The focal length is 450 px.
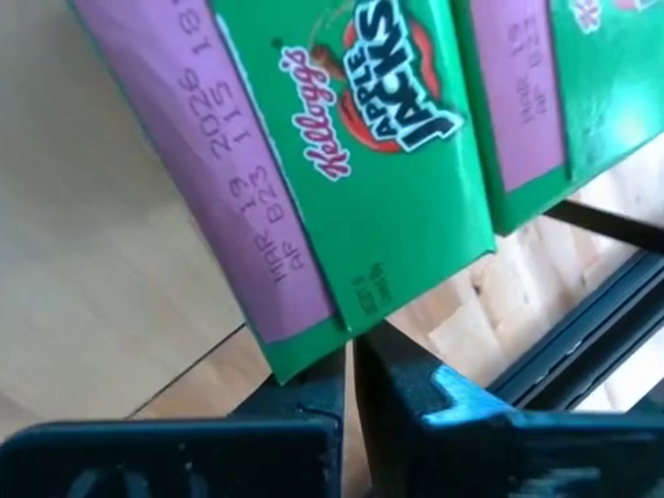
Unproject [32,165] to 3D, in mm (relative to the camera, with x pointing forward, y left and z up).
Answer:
(146, 101, 28)

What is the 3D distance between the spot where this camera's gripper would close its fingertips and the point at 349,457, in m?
0.245

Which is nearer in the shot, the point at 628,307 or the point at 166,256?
the point at 166,256

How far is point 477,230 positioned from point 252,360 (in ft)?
0.700

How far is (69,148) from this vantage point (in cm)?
14.9

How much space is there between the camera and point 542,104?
0.068 meters

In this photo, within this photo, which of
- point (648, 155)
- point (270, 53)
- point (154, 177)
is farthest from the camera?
point (648, 155)

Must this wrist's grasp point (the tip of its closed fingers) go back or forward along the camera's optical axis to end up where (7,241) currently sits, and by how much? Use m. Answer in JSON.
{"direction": "forward", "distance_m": 0.040}

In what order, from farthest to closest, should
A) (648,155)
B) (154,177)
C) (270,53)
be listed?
(648,155)
(154,177)
(270,53)

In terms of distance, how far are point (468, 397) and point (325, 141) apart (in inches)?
1.60

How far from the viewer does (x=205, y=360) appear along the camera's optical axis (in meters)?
0.247

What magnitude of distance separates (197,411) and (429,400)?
0.226 metres

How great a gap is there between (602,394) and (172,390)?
0.369 metres

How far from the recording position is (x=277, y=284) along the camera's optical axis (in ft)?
0.202

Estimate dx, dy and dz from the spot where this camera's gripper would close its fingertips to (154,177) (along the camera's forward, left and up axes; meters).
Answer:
(0.054, 0.071, 0.046)

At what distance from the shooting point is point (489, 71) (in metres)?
0.063

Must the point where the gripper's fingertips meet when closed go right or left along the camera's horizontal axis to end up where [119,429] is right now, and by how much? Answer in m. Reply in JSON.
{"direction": "left", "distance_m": 0.022}

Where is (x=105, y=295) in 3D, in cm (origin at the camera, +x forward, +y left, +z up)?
(17.0, 8.8, -1.8)

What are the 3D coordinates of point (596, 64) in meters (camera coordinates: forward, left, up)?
(0.069, -0.040, 0.028)

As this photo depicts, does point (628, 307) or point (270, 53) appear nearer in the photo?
point (270, 53)

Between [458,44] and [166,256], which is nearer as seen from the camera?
[458,44]

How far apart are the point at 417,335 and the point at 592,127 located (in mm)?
251

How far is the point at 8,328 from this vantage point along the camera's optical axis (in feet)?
0.520

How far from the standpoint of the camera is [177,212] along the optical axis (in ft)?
0.563

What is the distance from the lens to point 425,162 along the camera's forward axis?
64 mm

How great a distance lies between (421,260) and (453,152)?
16 mm

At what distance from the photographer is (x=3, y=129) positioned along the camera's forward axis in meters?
0.139
